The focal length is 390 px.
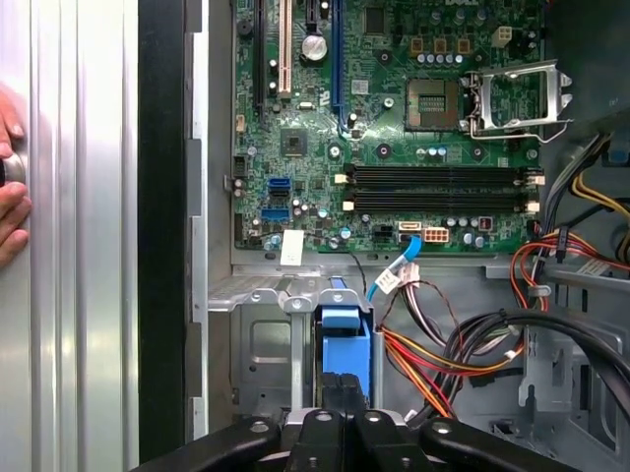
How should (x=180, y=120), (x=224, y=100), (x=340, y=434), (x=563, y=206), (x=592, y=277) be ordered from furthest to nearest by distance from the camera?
(x=563, y=206), (x=224, y=100), (x=592, y=277), (x=180, y=120), (x=340, y=434)

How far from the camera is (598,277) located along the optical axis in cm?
23.7

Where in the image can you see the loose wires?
[442,358]

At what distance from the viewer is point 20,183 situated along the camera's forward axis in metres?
0.319

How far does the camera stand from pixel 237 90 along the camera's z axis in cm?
31.1

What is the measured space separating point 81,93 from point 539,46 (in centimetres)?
38.2

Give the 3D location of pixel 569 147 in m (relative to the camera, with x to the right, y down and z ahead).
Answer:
(0.210, -0.077, 0.318)

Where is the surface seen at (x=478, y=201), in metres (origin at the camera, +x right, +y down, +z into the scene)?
(0.129, -0.032, 0.305)

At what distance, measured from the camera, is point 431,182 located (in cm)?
30.4

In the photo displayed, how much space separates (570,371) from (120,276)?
0.358 meters

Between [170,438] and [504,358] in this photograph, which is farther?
[504,358]

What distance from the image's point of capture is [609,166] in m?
0.318

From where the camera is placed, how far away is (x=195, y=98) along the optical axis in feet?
0.528

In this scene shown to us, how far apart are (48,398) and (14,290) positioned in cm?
9.9

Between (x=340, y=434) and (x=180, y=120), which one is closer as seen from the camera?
(x=340, y=434)

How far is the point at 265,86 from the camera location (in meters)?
0.306

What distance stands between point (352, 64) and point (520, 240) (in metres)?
0.195

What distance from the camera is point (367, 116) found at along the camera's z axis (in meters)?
0.310
